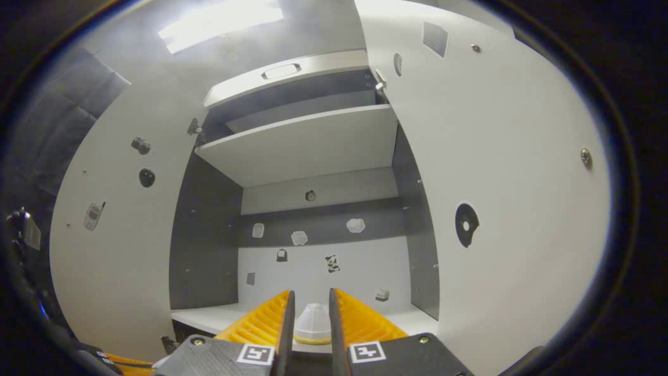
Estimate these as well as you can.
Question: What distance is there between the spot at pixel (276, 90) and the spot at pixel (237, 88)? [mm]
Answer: 128

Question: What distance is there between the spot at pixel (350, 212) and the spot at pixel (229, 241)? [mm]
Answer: 364

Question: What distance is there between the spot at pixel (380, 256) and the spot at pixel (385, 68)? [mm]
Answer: 473

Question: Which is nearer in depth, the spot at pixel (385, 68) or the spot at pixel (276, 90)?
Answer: spot at pixel (385, 68)

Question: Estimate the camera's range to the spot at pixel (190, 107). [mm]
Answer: 399

